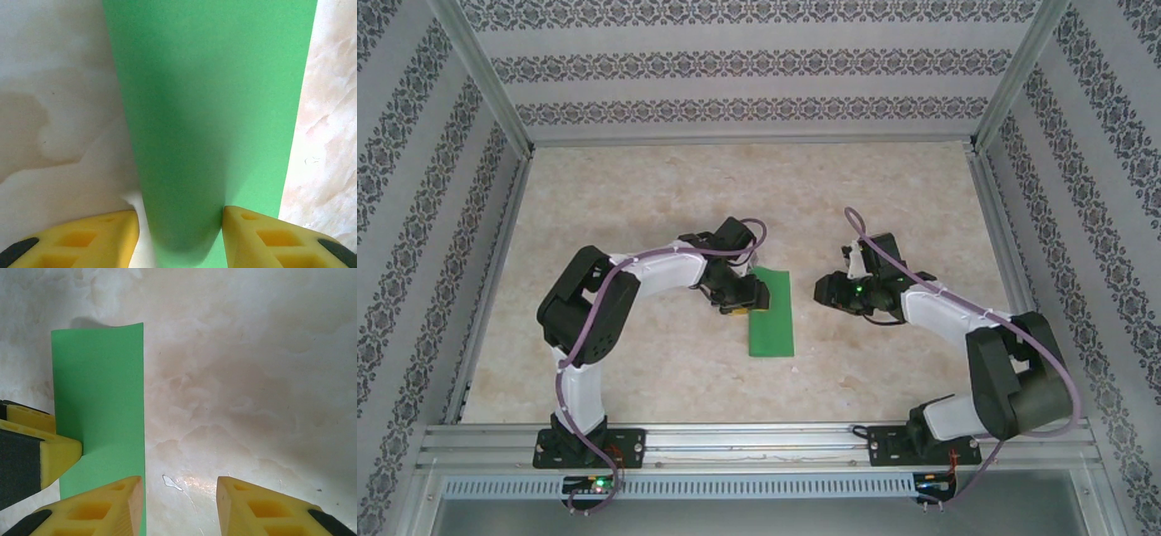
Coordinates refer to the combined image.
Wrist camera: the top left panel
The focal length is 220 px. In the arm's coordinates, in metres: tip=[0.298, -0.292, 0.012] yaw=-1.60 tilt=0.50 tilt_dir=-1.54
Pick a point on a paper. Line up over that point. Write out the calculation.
Paper: at (212, 100)
Where the gripper would land: (176, 216)
Gap right in the image ≈ 0.010 m
Gap up in the image ≈ 0.050 m
Image right, in the arm's axes = (cos(yaw), sin(yaw)) = (cos(-1.60), sin(-1.60)) = (-0.029, -1.000)
Image up, in the arm's axes = (-sin(yaw), cos(yaw)) = (1.000, -0.029)
Move = gap right × image right + gap up × image up = 0.010 × (-0.029, -1.000) + 0.050 × (1.000, -0.029) = (0.050, -0.011) m
Target = tip + move = (0.298, -0.292) + (0.050, -0.011) = (0.348, -0.303) m
Length of the move = √(0.050² + (-0.011)²) = 0.051 m
Already lined up (within 0.02 m)? 0.051 ≥ 0.02, so no
